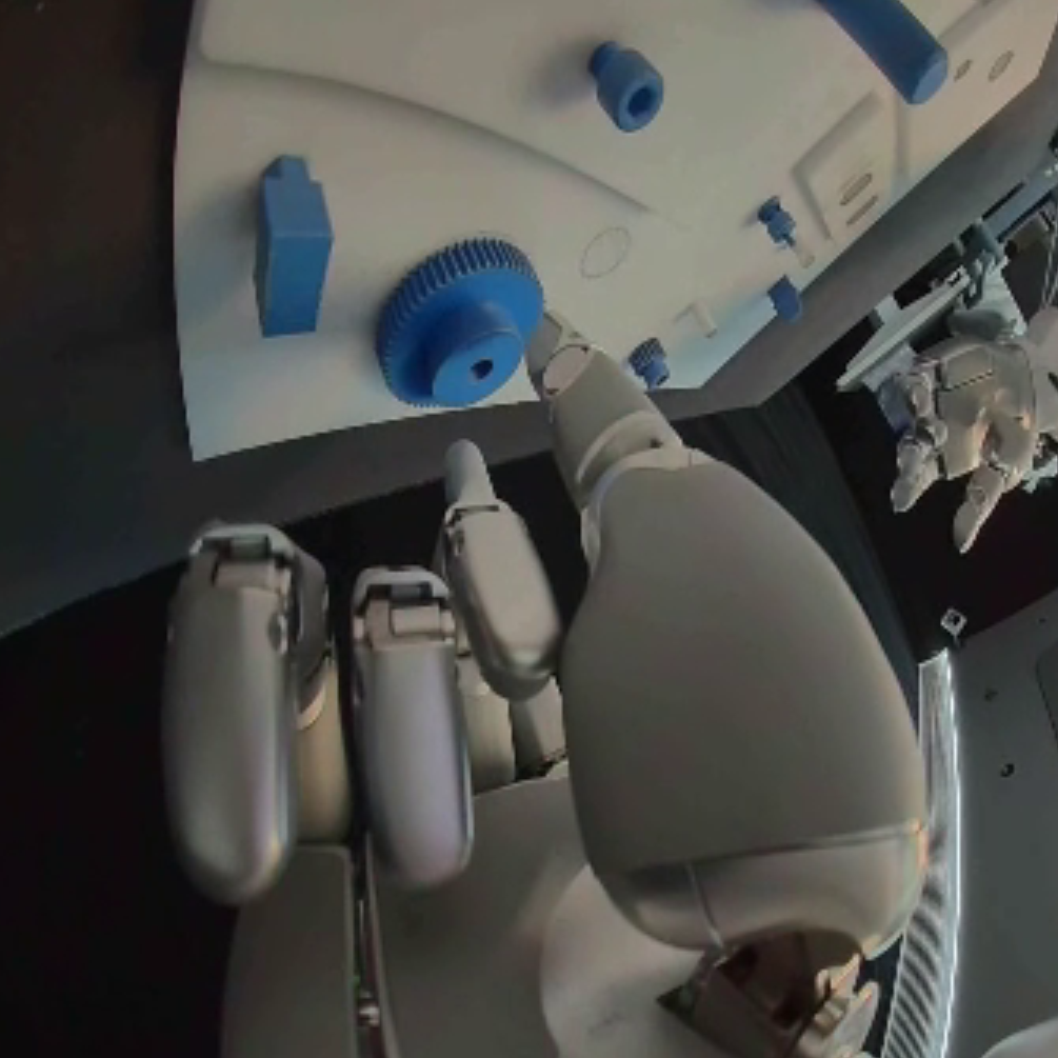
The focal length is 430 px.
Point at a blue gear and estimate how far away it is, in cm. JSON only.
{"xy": [453, 330], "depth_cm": 12.1}
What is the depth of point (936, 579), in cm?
228.2
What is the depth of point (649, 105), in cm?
7.4
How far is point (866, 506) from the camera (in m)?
2.495
